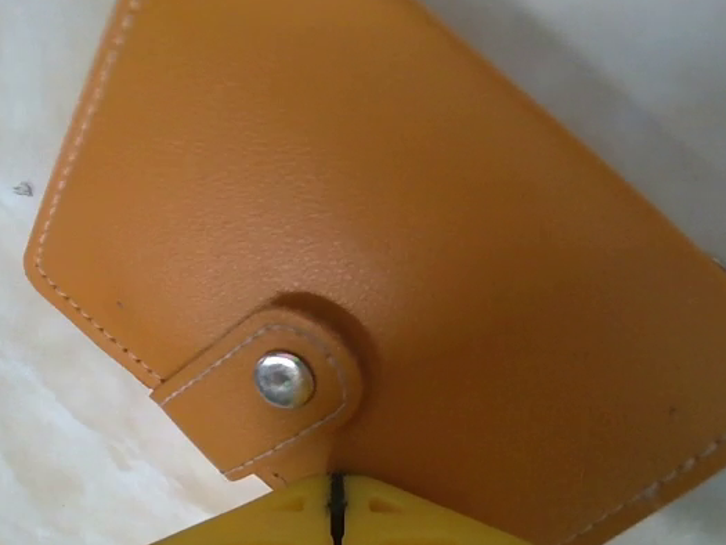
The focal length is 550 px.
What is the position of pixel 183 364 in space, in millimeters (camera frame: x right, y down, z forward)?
(-31, 16, 91)

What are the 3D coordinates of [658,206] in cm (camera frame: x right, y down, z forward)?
(4.4, -1.0, 8.3)

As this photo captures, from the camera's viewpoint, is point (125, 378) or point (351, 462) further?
point (125, 378)

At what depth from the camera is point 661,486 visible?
7.2 centimetres

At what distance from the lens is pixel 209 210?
0.265 ft

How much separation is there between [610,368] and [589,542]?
28 millimetres

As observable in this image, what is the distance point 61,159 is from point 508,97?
70 millimetres

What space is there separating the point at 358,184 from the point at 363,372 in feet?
0.09

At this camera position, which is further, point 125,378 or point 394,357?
point 125,378

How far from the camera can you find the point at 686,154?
0.08 metres

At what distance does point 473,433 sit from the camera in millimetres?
78

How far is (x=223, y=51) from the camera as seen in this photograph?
0.07 meters

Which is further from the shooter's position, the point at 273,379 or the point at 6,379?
the point at 6,379

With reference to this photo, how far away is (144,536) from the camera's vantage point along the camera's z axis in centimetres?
12.7

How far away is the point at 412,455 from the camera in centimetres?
8.2

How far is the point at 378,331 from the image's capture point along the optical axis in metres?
0.08

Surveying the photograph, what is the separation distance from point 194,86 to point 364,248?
0.108 feet

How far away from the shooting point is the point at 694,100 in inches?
3.10

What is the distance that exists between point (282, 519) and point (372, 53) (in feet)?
0.20

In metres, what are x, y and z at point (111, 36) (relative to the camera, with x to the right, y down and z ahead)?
(-0.036, -0.034, 0.078)
